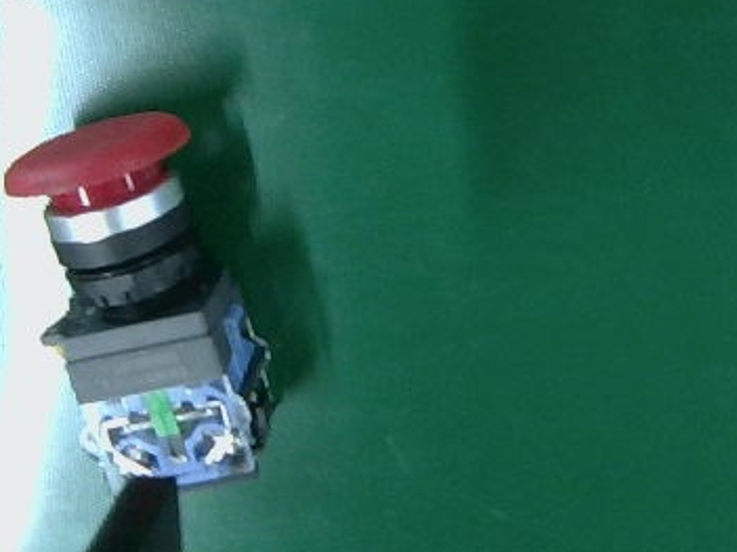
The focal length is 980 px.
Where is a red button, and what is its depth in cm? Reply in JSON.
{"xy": [97, 164], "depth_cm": 19.6}
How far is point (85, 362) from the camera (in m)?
0.203
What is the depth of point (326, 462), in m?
0.238
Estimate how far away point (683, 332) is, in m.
0.228
